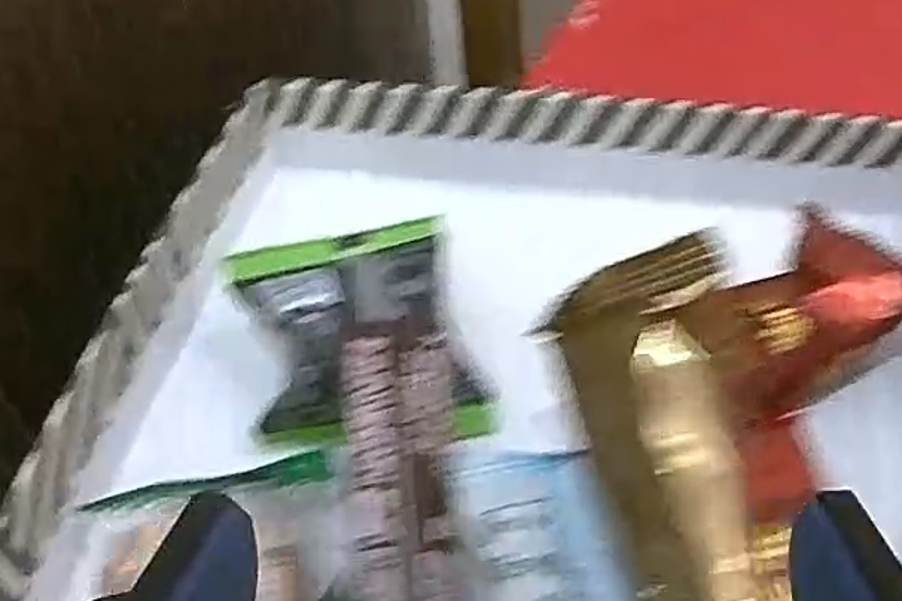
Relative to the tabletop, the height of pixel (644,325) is 0.068 metres.
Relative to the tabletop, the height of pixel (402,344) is 0.032 metres.
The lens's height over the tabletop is 0.203 metres.
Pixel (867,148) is 0.032 metres above the tabletop.
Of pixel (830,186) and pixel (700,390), pixel (700,390) is higher.
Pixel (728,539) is 0.052 metres above the tabletop.
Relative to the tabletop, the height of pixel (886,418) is 0.000 metres.
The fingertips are 0.088 metres off the tabletop.
